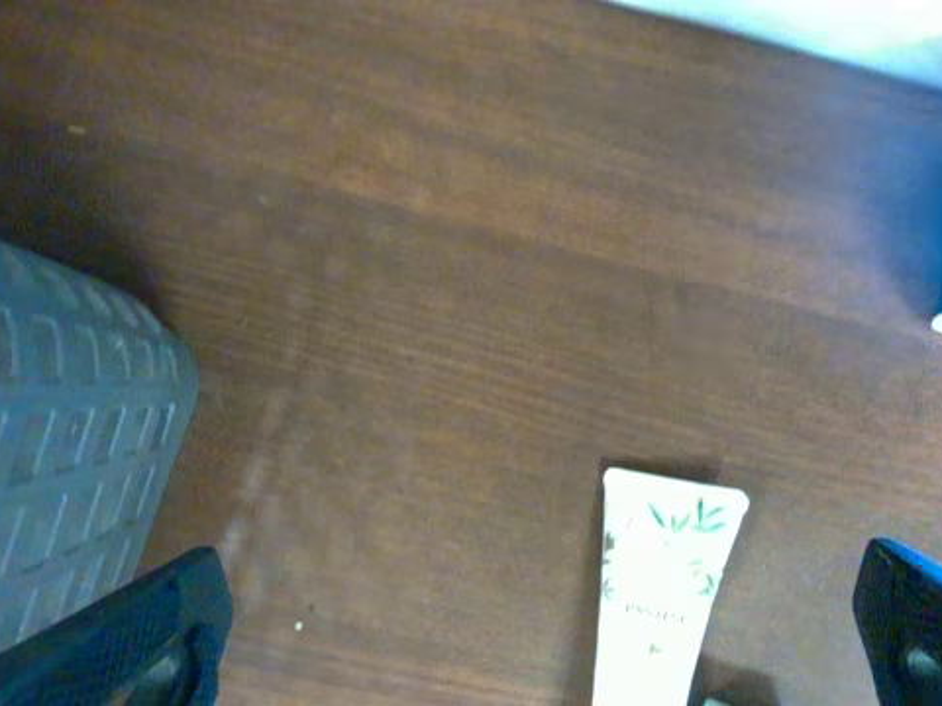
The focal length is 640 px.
Input: Looking at this frame, how far are the fingertips from the tube? Answer in meters. Round it.
Output: 0.25 metres
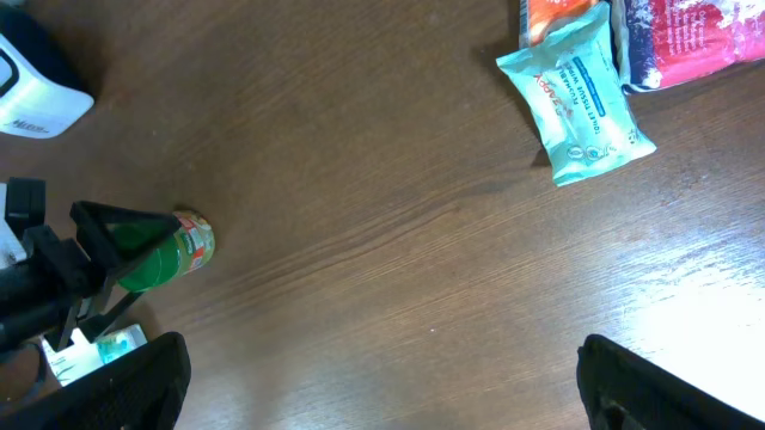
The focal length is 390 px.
Input: Looking at this frame, how far are the fingertips from the pale green pouch? Answer in meters. Round it.
Output: 0.27 metres
